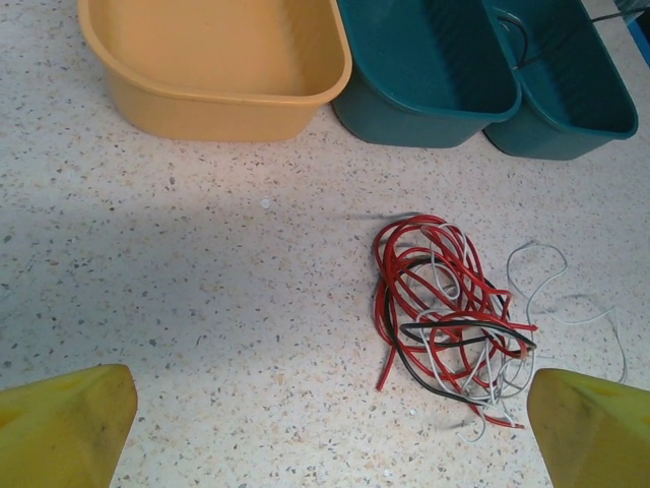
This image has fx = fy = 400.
(1) On which side should I place a label so it stays clear of the orange bin at x=201, y=70, right or left?
Solution: Right
(2) If you ran np.fliplr on the photo, which side would the orange bin at x=201, y=70 appear on, right or left?
Solution: Right
